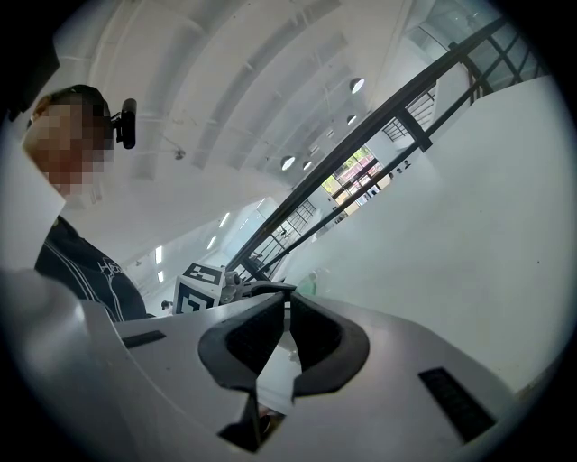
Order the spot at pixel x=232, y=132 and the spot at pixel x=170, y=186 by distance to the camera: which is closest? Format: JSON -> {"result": "spot at pixel x=170, y=186"}
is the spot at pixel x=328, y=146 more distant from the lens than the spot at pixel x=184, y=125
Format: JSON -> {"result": true}
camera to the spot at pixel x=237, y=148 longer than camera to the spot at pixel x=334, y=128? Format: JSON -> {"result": false}
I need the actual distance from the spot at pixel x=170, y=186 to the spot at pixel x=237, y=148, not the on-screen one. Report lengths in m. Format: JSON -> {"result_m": 2.42}
